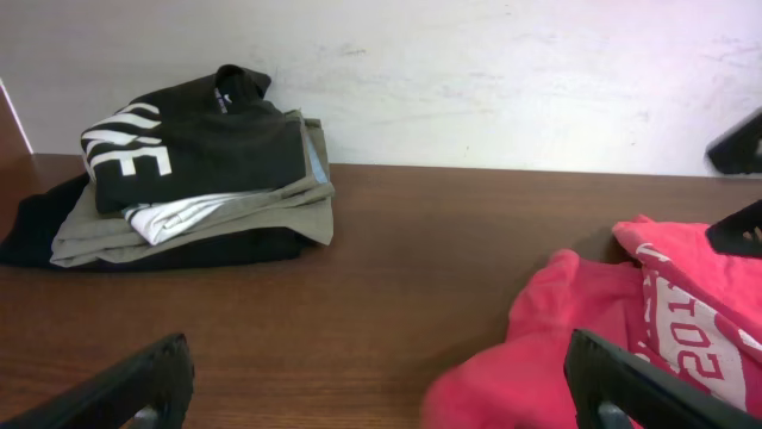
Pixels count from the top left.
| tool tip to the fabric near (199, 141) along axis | 34.2 cm. |
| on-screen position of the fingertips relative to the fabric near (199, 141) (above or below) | Below. |
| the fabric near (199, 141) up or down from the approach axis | Down. |
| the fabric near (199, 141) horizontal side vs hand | Left. |
